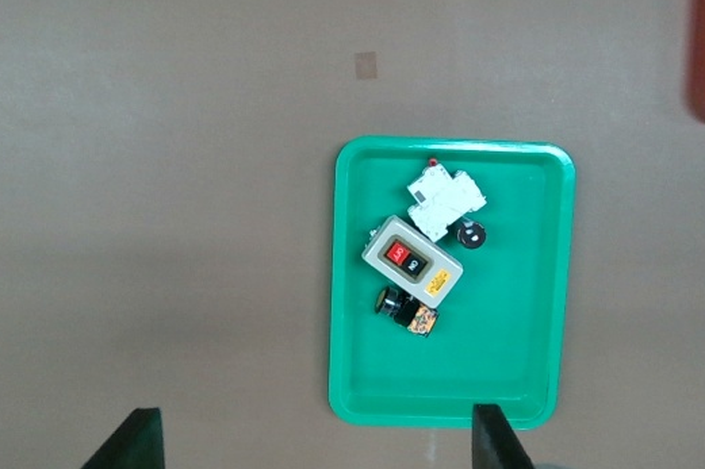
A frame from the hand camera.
[request] How far in front of the end effector tip, along its axis, is the green tray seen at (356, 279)?
(a) 31.4 centimeters (b) 43.9 centimeters (c) 16.0 centimeters (d) 22.4 centimeters
[reply] (b)
[request] Quick one: is the green tray leftward of the tool tip?
(a) No (b) Yes
[reply] (a)
